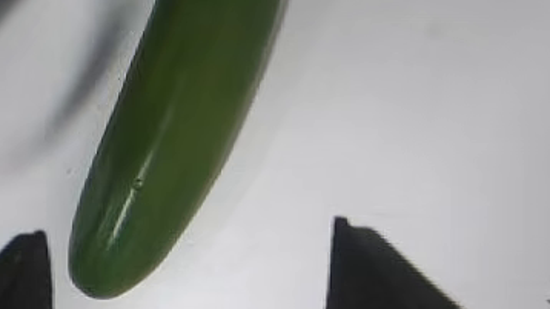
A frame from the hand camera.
| depth at the cucumber @ [191, 80] | 27.1 cm |
| the cucumber @ [191, 80] sideways distance from gripper | 0.3 cm right |
